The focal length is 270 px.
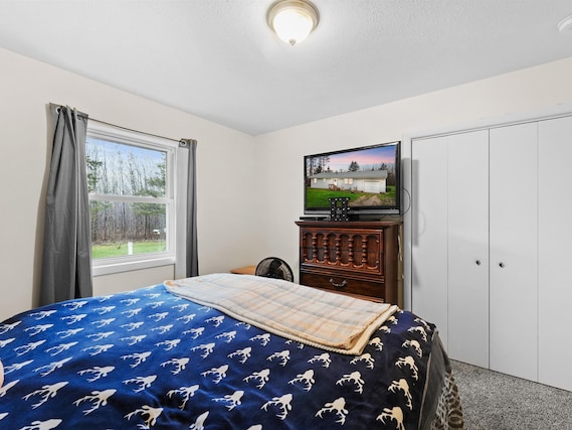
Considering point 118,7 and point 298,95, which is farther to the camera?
point 298,95

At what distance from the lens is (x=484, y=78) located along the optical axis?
2.30m

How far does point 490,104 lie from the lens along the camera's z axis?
7.52 ft

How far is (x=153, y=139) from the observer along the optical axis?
301 centimetres

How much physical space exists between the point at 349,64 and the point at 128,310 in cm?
230

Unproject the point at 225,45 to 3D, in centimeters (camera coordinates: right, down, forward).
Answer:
(-42, -119, 196)

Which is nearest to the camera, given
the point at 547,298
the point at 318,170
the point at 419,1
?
the point at 419,1

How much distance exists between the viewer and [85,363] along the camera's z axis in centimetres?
101

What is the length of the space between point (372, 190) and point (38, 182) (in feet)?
9.57

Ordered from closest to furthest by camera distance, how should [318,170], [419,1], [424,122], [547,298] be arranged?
[419,1] → [547,298] → [424,122] → [318,170]

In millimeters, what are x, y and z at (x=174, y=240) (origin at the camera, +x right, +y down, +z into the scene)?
(-1294, 294, 3262)

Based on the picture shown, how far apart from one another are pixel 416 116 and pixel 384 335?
7.56 feet

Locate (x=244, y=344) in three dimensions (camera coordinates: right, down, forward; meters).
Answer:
(-0.17, 0.54, 1.16)

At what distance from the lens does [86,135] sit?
2.63 metres

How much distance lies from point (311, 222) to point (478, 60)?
6.35 ft

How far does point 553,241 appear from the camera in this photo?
2030 mm

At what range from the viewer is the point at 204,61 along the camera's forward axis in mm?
2178

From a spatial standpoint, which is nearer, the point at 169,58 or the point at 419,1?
the point at 419,1

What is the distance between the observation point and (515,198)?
85.7 inches

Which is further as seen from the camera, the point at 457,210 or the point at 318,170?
the point at 318,170

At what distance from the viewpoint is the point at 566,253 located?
198 cm

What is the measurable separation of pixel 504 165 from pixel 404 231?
1.00m

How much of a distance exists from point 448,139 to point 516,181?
2.16ft
